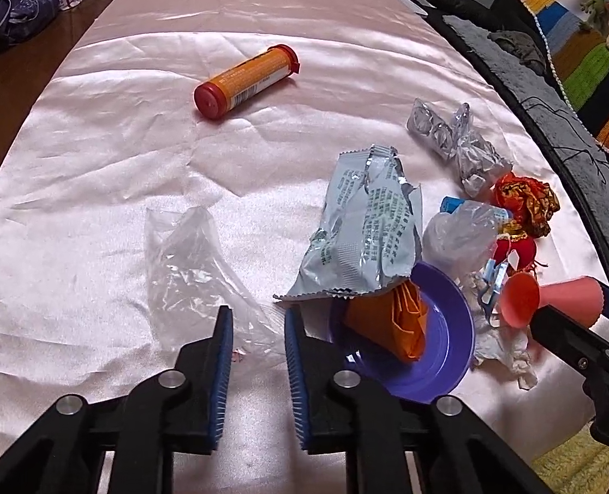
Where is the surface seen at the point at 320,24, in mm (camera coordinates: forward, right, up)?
(353, 29, 275)

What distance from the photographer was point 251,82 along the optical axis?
226mm

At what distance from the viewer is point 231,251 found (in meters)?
0.172

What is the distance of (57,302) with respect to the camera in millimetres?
135

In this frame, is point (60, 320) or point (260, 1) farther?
point (260, 1)

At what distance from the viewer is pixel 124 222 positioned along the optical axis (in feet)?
0.547

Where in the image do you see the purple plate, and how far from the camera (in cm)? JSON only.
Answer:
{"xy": [451, 349], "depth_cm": 15.8}

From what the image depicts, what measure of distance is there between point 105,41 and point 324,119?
0.252 m

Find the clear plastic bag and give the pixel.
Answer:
(187, 273)

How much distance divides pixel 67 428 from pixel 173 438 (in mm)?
24

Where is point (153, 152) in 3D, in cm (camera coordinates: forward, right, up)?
(19.6, -9.7, 6.1)

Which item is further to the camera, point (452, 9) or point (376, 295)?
point (452, 9)

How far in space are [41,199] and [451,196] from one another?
0.923 feet

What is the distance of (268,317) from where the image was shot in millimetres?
159

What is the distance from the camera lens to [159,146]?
0.199 meters

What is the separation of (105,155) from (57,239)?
0.068m

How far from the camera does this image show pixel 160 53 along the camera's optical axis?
0.846ft

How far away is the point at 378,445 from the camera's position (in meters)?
0.057

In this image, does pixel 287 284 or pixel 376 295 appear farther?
pixel 287 284
